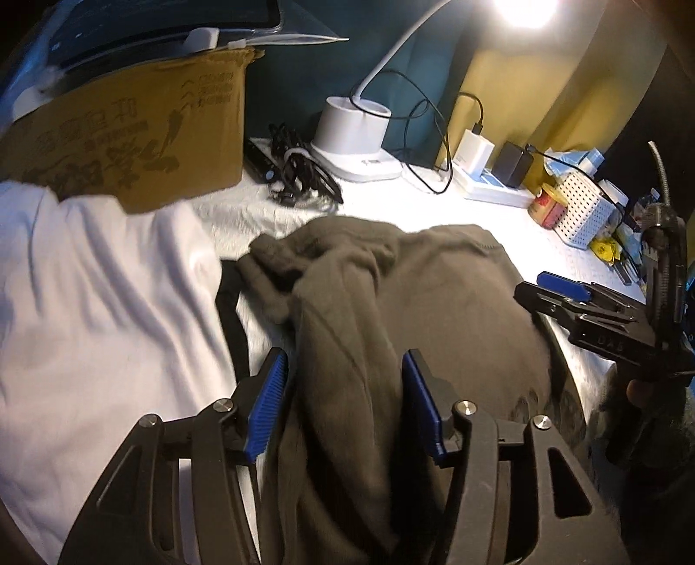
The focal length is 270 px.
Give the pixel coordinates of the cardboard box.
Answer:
(130, 139)

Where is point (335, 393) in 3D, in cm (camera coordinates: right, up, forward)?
(-0.4, -4.0, 9.5)

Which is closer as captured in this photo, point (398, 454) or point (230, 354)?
point (398, 454)

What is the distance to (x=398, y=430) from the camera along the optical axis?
9.8 centimetres

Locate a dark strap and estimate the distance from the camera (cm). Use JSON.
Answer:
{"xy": [230, 313], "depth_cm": 13.7}

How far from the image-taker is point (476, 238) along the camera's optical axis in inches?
8.50

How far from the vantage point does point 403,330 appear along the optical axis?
0.15 m

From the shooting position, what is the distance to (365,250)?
0.517 ft

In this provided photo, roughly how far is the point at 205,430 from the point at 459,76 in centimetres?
41.6

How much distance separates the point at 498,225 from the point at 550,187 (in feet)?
0.58

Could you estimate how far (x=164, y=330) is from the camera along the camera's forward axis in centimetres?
10.6

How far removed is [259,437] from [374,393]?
0.160 feet

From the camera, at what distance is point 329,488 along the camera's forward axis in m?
0.09

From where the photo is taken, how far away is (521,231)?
12.35 inches

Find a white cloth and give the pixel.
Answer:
(96, 304)

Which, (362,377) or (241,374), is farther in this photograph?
(241,374)

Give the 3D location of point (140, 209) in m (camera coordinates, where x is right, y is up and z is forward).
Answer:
(-0.170, 0.064, 0.166)

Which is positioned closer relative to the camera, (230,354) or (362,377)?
(362,377)

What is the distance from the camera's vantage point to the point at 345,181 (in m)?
0.28

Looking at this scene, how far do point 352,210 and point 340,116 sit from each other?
0.12m
